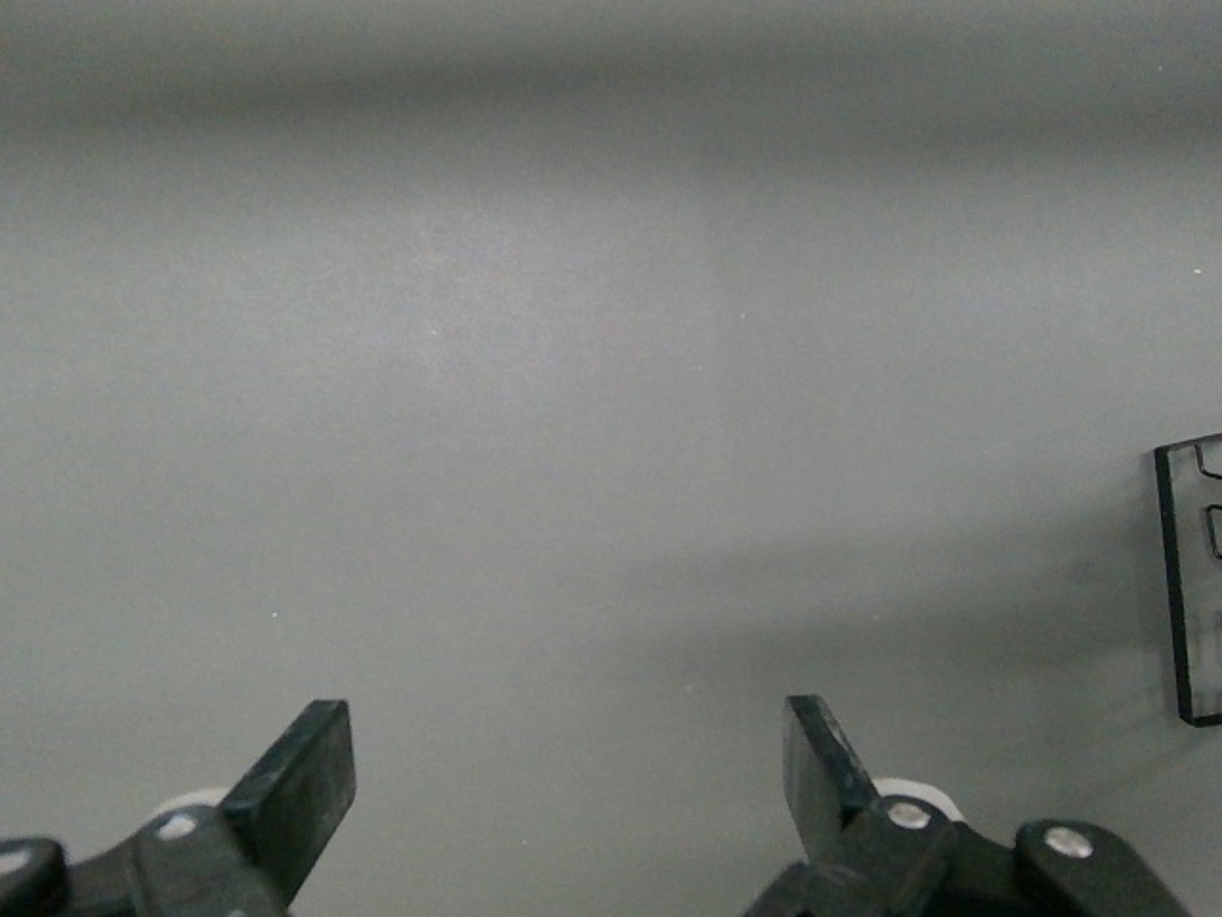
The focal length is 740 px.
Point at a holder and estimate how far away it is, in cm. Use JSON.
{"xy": [1188, 574], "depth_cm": 57.8}
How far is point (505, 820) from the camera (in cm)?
59.1
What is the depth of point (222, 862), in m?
0.098
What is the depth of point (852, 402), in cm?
56.2
